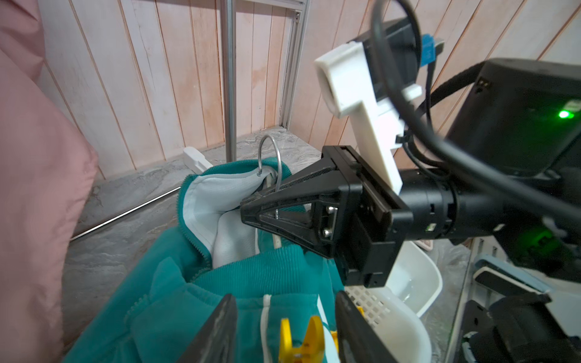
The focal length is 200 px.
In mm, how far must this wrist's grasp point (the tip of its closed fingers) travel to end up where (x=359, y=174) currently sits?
94

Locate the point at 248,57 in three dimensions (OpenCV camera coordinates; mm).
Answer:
(-113, -372, 631)

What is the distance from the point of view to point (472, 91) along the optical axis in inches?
5.32

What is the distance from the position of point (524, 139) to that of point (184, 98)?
24.64 inches

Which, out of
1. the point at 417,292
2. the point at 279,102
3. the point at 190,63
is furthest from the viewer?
the point at 279,102

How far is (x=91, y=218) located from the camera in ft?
1.311

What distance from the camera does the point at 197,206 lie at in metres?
0.254

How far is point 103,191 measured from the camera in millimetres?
450

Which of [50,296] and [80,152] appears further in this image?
[80,152]

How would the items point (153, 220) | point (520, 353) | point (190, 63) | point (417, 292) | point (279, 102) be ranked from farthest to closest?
point (279, 102)
point (190, 63)
point (153, 220)
point (417, 292)
point (520, 353)

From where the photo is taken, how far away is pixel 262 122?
0.800 meters

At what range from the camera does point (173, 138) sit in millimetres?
573

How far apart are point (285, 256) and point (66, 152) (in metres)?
0.342

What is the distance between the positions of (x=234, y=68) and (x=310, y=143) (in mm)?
559

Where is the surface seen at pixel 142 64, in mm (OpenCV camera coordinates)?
(-318, -253, 452)

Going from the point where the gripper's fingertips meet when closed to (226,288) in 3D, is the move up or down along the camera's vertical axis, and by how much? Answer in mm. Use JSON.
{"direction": "down", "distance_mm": 19}

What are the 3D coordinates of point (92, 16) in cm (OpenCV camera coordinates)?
(-35.1, -29.1, 37.2)

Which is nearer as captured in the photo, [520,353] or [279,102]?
[520,353]

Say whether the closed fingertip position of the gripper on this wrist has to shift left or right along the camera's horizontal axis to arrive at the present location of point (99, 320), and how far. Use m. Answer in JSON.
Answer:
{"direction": "left", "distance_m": 0.171}

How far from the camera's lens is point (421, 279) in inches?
15.58

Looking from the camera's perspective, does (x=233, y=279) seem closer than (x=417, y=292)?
Yes

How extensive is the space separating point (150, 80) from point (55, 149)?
0.922 feet

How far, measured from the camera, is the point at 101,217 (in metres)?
0.404

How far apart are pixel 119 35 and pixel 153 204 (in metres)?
0.326

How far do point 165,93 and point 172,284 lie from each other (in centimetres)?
50.7

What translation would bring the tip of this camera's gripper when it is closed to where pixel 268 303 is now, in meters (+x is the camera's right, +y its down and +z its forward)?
(-0.010, 0.018, 0.031)

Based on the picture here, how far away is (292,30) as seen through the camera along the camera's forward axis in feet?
2.242
